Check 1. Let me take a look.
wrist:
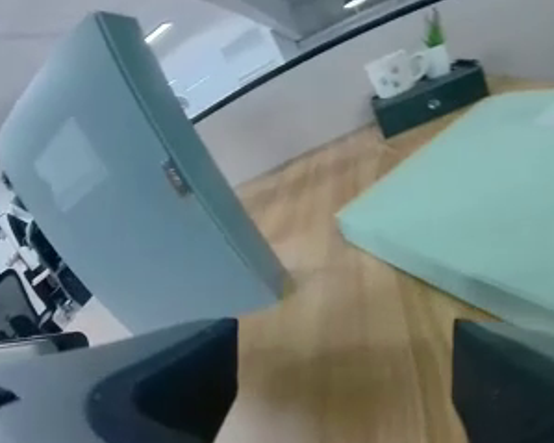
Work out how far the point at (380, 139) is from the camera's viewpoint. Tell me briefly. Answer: Maybe 0.55 metres.
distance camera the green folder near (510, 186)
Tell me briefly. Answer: Around 0.17 metres.
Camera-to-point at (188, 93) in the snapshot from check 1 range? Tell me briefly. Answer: 4.97 metres.
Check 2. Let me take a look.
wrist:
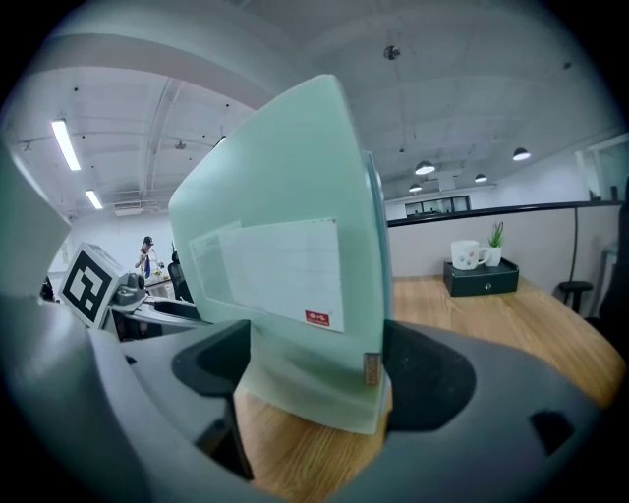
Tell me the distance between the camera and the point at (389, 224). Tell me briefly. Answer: Around 0.63 metres.
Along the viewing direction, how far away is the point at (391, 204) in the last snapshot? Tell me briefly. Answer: Approximately 5.27 metres.
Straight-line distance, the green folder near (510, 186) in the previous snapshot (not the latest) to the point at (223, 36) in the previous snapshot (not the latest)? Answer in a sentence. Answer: They're about 5.36 metres apart.
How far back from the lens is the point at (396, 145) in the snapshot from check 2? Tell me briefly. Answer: Around 3.15 metres.
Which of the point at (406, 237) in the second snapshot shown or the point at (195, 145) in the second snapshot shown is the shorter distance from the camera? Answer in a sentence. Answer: That's the point at (406, 237) in the second snapshot shown.
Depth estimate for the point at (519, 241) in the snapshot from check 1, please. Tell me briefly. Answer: 0.13 metres or so.
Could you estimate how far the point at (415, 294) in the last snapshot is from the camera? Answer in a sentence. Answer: That's 0.44 metres.
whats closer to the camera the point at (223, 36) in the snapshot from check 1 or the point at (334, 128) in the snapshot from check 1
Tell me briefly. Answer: Closer: the point at (334, 128) in the snapshot from check 1
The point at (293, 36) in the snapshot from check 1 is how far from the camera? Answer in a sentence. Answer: Its depth is about 4.87 metres.
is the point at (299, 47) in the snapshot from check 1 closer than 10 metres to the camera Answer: yes
